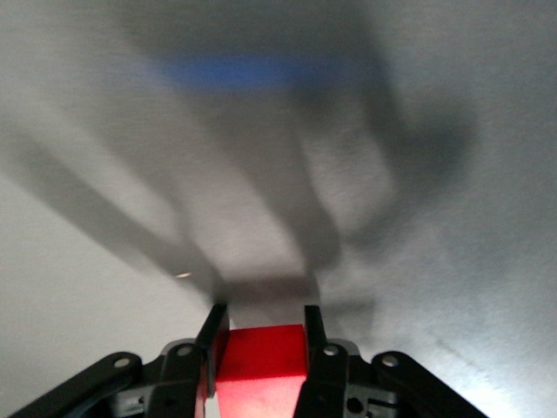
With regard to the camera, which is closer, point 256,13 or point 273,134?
point 256,13

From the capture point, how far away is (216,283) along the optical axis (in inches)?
5.58

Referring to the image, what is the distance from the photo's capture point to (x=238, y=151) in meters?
0.100

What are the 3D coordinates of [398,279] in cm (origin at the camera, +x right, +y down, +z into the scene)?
(5.0, 2.9, 14.4)

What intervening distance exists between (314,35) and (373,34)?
0.014 m

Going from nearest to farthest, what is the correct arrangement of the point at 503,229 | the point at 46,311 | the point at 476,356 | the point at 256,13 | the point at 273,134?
1. the point at 256,13
2. the point at 273,134
3. the point at 503,229
4. the point at 46,311
5. the point at 476,356

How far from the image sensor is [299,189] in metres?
0.110

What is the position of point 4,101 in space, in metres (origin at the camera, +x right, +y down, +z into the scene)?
(-0.073, -0.029, 0.088)

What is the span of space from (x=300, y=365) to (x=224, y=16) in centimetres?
11.4

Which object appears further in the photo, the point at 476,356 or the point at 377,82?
the point at 476,356

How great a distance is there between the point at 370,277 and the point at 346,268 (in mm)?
13

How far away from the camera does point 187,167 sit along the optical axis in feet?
0.339

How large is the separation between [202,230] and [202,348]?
0.142ft

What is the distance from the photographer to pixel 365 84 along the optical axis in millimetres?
88

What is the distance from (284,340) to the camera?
136 millimetres

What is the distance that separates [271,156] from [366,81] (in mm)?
34

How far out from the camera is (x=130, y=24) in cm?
7.7

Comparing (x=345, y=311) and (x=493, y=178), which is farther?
(x=345, y=311)

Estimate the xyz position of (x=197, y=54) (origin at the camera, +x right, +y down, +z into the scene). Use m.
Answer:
(-0.020, -0.038, 0.082)

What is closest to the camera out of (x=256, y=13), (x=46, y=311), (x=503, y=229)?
(x=256, y=13)

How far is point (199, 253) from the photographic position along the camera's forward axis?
13.0 cm

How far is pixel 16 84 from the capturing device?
0.085m

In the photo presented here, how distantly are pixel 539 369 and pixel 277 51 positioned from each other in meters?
0.246
